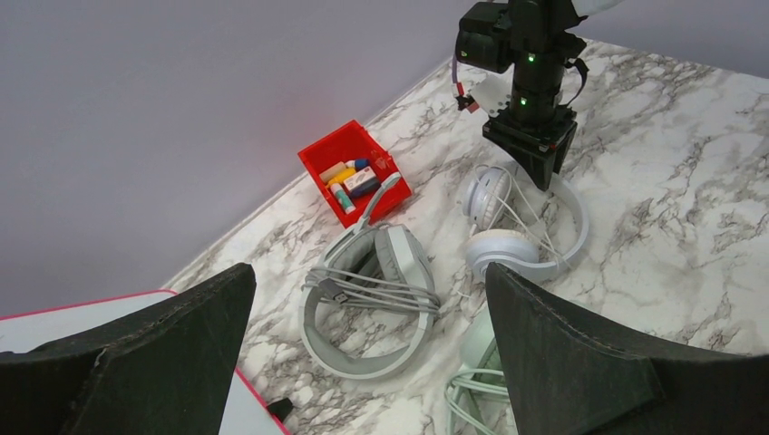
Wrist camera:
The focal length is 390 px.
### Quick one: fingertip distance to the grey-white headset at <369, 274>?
371 millimetres

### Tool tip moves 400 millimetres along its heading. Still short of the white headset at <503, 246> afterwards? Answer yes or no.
no

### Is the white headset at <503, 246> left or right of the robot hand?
right

